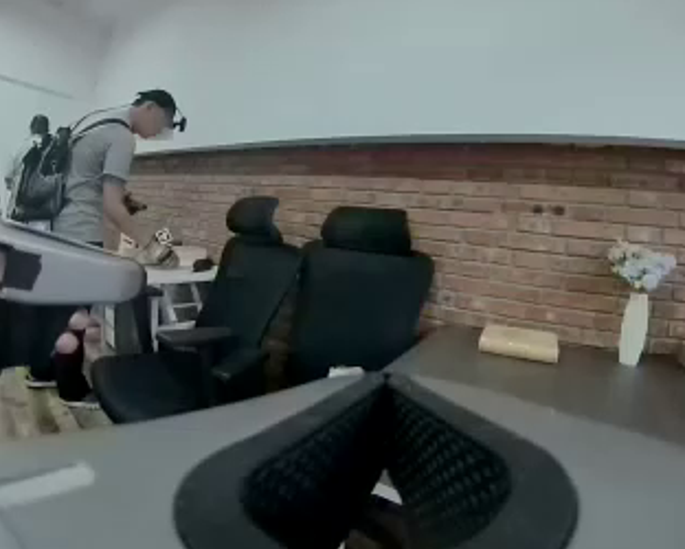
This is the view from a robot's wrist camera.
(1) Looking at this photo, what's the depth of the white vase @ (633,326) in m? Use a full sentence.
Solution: The distance between the lens and the white vase @ (633,326) is 0.747 meters.
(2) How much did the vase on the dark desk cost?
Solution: I can't tell the vase's price from the photo.
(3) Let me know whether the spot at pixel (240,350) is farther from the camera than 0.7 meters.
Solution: Yes
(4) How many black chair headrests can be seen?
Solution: Two headrests.
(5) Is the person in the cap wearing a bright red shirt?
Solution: No, the person's shirt is grey, not bright red.
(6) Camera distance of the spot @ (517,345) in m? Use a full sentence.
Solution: By my estimate, the spot @ (517,345) is 0.866 meters from the camera.
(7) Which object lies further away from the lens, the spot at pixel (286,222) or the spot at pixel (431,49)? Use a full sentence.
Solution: Measured from the camera, the farther of the spot at pixel (286,222) and the spot at pixel (431,49) is the spot at pixel (286,222).
